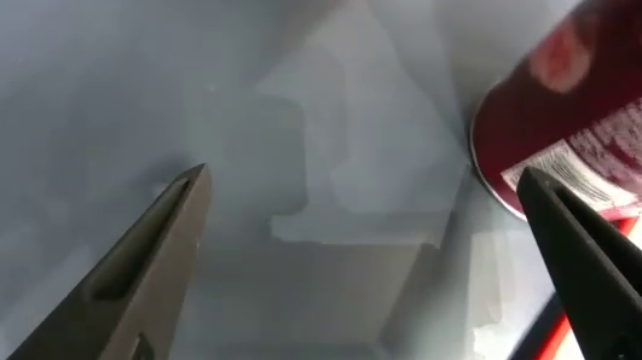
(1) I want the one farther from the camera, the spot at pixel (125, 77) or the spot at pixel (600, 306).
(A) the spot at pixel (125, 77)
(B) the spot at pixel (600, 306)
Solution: (A) the spot at pixel (125, 77)
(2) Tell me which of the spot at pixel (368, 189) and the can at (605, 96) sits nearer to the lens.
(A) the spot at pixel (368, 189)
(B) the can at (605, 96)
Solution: (B) the can at (605, 96)
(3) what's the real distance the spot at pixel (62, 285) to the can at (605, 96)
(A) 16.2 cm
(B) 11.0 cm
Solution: (A) 16.2 cm
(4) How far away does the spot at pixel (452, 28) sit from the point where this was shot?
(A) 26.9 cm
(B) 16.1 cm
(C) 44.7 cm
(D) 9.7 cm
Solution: (B) 16.1 cm
